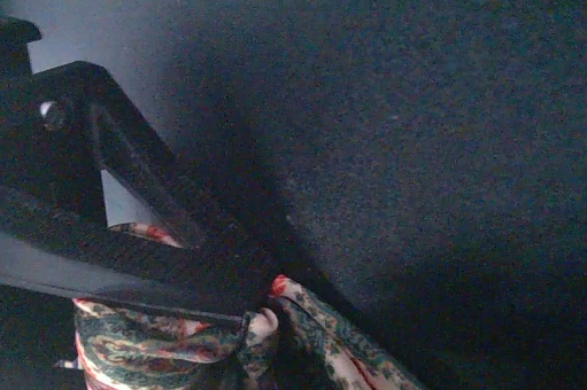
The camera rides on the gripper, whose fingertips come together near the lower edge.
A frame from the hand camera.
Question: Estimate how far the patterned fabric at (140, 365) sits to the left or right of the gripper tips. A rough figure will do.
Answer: Around 2 cm to the left.

